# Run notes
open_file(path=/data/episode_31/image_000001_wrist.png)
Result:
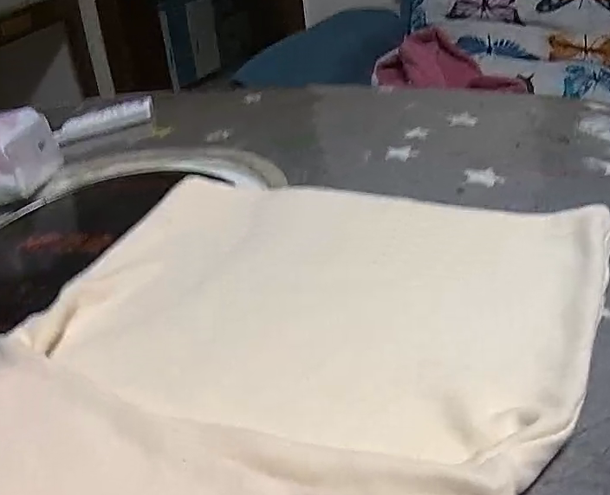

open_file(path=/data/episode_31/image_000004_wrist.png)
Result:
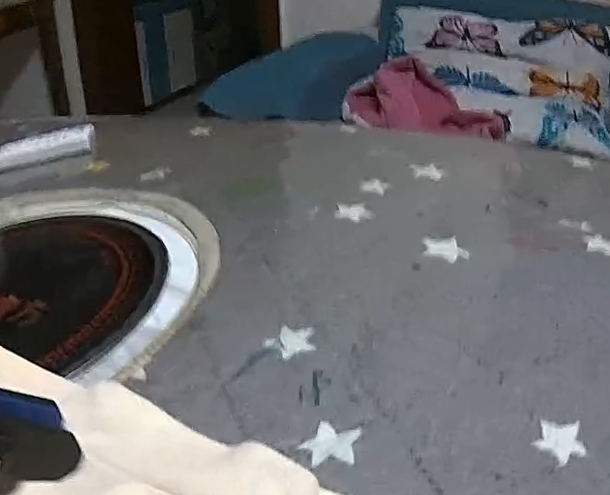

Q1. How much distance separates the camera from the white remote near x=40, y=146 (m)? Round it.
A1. It's 0.58 meters away.

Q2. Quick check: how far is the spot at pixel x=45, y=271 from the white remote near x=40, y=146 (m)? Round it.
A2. Looks like 0.24 meters.

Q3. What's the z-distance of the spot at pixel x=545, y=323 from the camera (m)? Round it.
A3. About 0.30 meters.

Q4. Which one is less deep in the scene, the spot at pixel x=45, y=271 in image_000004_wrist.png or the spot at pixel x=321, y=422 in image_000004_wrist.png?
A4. The spot at pixel x=321, y=422 in image_000004_wrist.png is closer.

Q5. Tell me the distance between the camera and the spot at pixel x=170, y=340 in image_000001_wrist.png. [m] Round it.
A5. I'd estimate 0.30 meters.

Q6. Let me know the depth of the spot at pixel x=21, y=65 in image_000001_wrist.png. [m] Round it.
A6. It's about 2.61 meters away.

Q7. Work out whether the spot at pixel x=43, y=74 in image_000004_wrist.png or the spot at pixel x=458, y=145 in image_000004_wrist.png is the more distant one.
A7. That would be the spot at pixel x=43, y=74 in image_000004_wrist.png.

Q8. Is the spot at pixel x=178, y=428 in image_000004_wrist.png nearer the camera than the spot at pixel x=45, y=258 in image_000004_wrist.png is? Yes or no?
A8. yes

